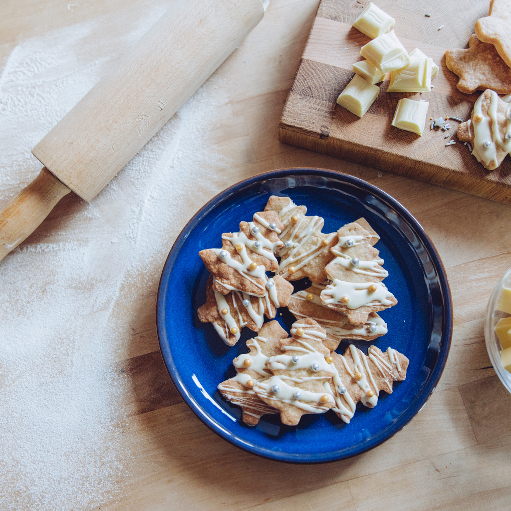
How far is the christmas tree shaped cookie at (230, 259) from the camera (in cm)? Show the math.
Edges: (203, 261), (277, 261)
Real size: about 5.7 cm
Size in the image = 277 - 203 = 74 px
Focal length: about 720 px
Depth = focal length * real size / size in the image = 720 * 5.7 / 74 = 55.5 cm
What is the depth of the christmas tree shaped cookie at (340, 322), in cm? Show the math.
Edges: (290, 296), (375, 338)
Real size: about 7.4 cm
Size in the image = sqrt((375 - 290)^2 + (338 - 296)^2) = 95 px
Depth = focal length * real size / size in the image = 720 * 7.4 / 95 = 56.1 cm
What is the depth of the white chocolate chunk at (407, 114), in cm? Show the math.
Edges: (416, 100), (407, 130)
Real size: about 2.5 cm
Size in the image = sqrt((416 - 407)^2 + (130 - 100)^2) = 31 px
Depth = focal length * real size / size in the image = 720 * 2.5 / 31 = 58.1 cm
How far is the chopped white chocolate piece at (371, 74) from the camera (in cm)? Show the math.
Edges: (355, 62), (381, 81)
Real size: about 2.5 cm
Size in the image = sqrt((381 - 355)^2 + (81 - 62)^2) = 32 px
Depth = focal length * real size / size in the image = 720 * 2.5 / 32 = 56.2 cm
